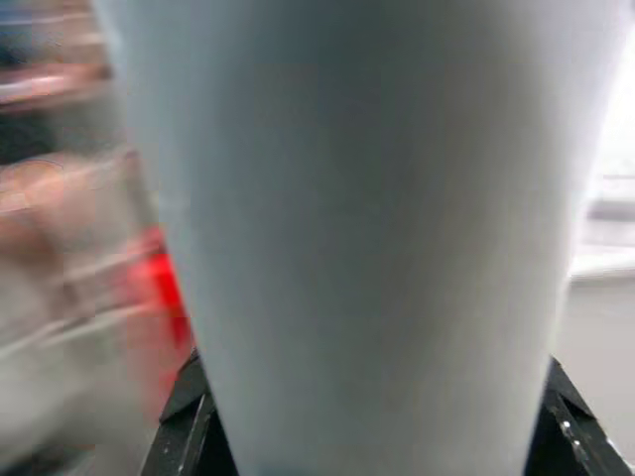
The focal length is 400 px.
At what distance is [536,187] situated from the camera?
1.74 inches

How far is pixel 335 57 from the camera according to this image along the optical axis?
40 millimetres

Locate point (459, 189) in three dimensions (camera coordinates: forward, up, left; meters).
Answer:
(0.043, 0.004, -0.015)

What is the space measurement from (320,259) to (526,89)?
0.090 ft

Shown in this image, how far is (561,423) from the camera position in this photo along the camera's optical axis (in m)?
0.062

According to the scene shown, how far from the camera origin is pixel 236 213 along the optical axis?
0.047 m

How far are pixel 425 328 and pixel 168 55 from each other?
0.136 ft

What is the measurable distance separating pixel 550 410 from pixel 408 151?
0.049 m

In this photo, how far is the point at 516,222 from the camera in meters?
0.046

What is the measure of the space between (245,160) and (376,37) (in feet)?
0.060

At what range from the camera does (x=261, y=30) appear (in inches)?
1.57

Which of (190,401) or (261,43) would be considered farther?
(190,401)

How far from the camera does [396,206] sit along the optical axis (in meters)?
0.043

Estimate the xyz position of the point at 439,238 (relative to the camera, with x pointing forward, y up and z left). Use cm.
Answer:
(4.4, -0.1, -1.3)

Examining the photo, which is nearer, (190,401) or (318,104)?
(318,104)

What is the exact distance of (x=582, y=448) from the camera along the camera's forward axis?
0.195ft

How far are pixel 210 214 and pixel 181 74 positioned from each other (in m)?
0.016

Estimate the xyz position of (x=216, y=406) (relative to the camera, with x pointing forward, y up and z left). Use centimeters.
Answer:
(6.4, -2.8, 1.6)

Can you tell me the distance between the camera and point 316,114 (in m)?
0.042
